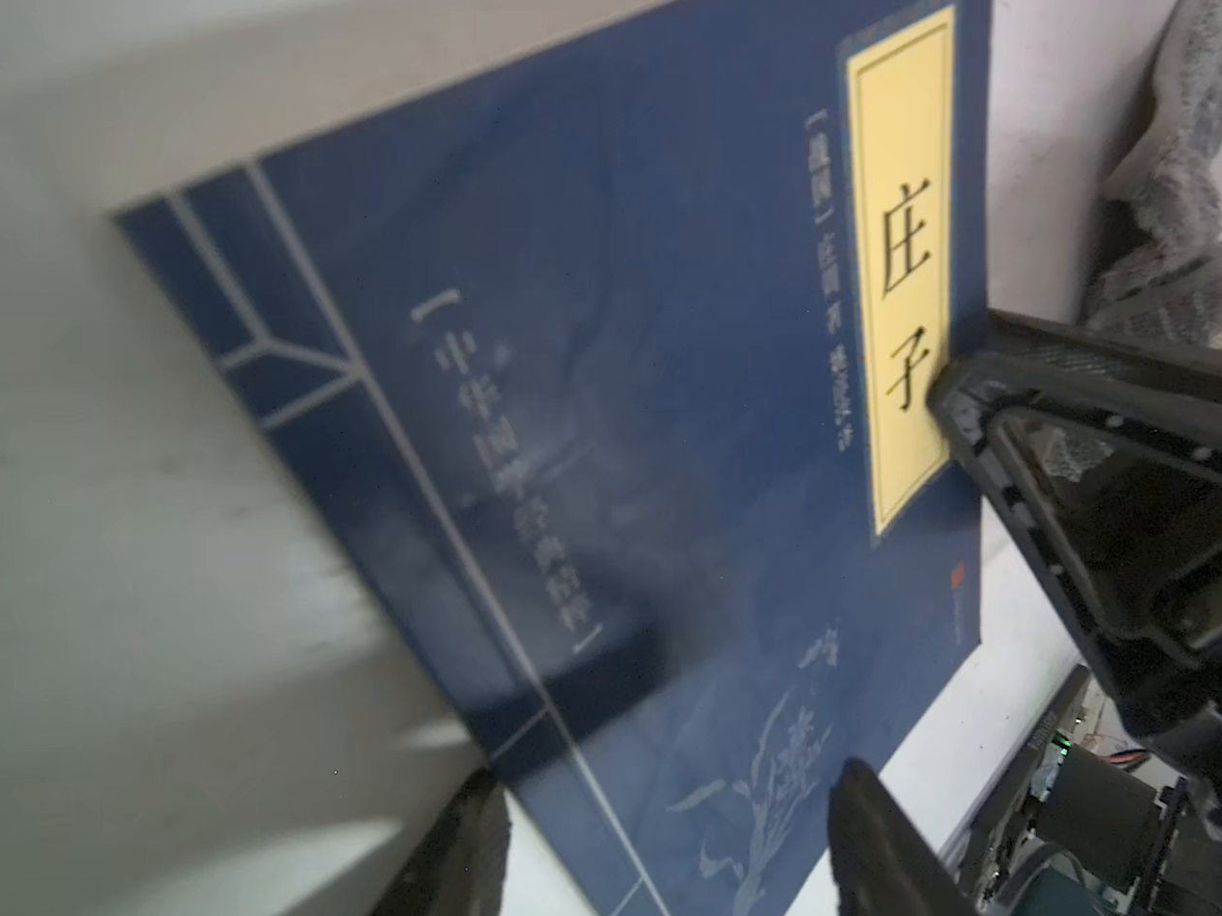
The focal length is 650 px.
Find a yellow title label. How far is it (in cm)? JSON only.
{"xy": [902, 77], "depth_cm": 10.4}
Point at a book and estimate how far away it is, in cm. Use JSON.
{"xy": [581, 313], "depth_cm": 7.6}
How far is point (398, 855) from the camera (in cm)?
8.9
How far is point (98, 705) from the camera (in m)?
0.059
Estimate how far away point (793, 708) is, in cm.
14.8
